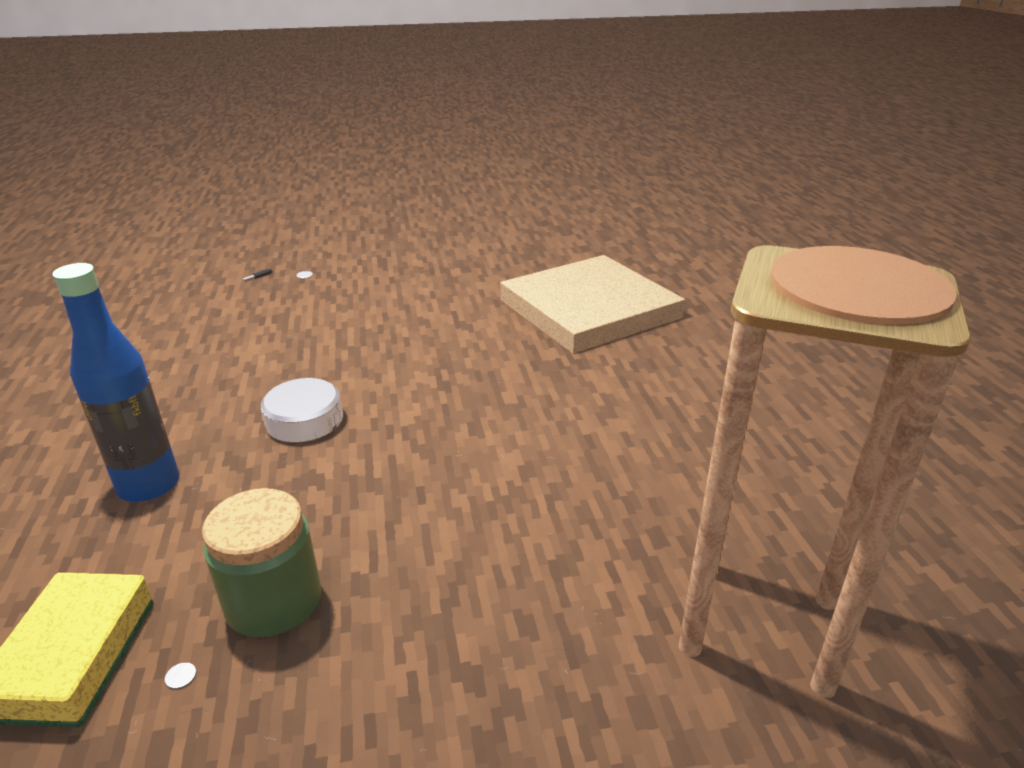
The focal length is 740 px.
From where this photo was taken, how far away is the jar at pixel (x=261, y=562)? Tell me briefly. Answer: It's roughly 54.4 centimeters from the lens.
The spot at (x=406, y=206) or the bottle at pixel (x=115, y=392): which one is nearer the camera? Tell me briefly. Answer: The bottle at pixel (x=115, y=392) sits closer.
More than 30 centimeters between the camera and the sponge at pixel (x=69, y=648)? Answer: yep
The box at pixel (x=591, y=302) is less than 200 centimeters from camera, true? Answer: yep
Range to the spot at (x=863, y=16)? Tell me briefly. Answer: The camera is 392.3 centimeters from the spot at (x=863, y=16).
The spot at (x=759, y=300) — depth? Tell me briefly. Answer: I'd estimate 42.0 centimeters.
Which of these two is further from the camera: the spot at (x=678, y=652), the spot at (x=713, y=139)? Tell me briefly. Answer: The spot at (x=713, y=139) is farther.
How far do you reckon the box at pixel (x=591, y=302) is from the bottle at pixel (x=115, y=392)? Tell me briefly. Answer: Best guess: 59.5 centimeters.
